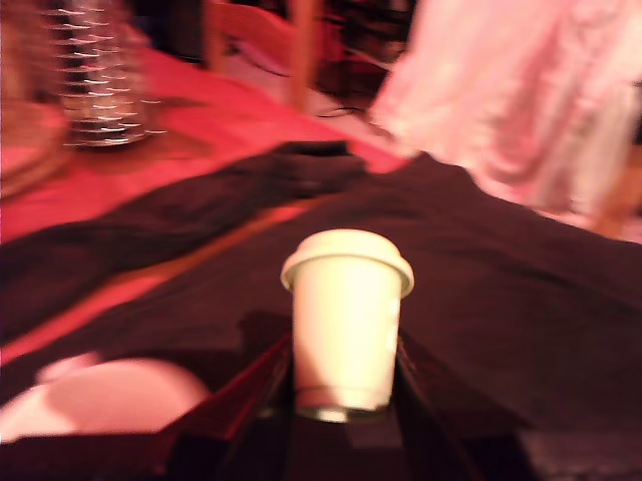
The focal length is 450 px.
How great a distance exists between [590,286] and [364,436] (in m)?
0.186

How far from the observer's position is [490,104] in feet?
1.755

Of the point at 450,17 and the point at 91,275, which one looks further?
the point at 450,17

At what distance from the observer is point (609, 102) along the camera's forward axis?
1.352ft

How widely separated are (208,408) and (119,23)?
451 millimetres

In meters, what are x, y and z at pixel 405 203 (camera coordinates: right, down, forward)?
(0.068, -0.034, 0.377)

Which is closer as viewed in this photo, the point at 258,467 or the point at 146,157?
the point at 258,467

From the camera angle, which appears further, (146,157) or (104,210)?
(146,157)

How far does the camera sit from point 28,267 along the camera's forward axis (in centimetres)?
31.3

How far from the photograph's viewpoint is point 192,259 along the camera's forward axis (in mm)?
345

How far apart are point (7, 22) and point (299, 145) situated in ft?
1.116

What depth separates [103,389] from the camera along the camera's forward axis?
18.2 centimetres

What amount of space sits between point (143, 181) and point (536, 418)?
1.217 feet

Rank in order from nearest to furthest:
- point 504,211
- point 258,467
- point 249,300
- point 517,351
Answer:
1. point 258,467
2. point 517,351
3. point 249,300
4. point 504,211

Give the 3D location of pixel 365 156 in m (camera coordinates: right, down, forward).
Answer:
(0.041, -0.086, 0.441)

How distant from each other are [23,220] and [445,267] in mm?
350

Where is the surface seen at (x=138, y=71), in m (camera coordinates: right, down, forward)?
(-0.190, -0.178, 0.468)

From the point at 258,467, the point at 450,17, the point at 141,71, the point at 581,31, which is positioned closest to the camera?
the point at 258,467

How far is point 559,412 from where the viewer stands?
241 mm

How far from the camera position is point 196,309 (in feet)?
0.983

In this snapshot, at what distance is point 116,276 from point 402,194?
0.767 feet

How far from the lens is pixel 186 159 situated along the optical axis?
0.458 metres

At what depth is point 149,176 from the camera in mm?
435
